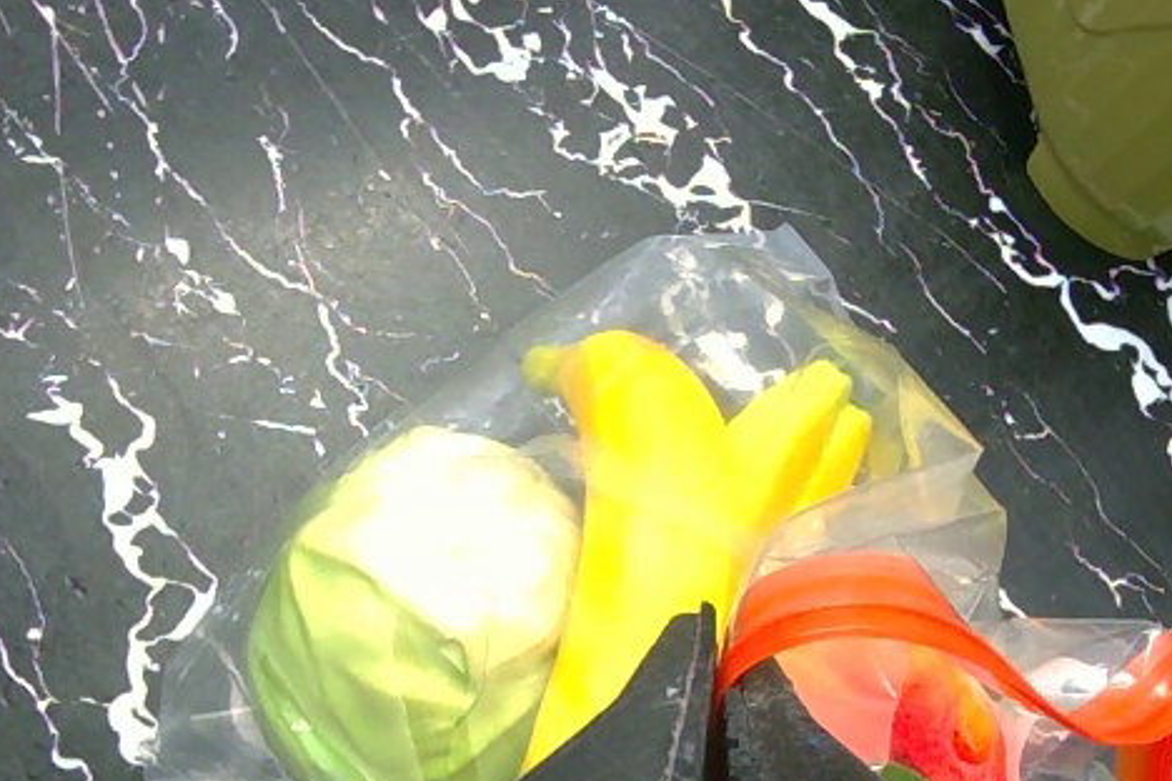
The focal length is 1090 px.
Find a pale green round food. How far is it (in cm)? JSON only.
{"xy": [421, 576], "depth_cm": 24.7}
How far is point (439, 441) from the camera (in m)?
0.27
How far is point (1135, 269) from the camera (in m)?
0.46
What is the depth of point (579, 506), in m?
0.27
